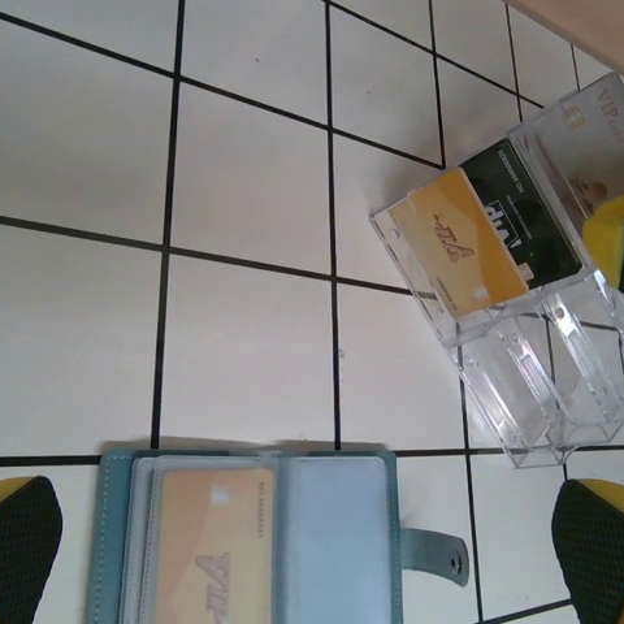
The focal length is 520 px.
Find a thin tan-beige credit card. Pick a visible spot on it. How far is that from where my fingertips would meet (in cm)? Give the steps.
Where the fingertips would meet: at (306, 502), depth: about 9.4 cm
Thin tan-beige credit card: at (216, 512), depth: about 22.7 cm
Ahead = object depth - fingertip depth = 22.7 - 9.4 = 13.3 cm
Right of the fingertips: about -3.8 cm
Down from the fingertips: about 5.4 cm
Distance = sqrt(ahead^2 + right^2 + down^2) = sqrt(13.3^2 + (-3.8)^2 + 5.4^2) = 14.8 cm
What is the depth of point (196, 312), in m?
0.26
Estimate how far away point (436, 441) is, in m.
0.32
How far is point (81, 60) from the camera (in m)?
0.25
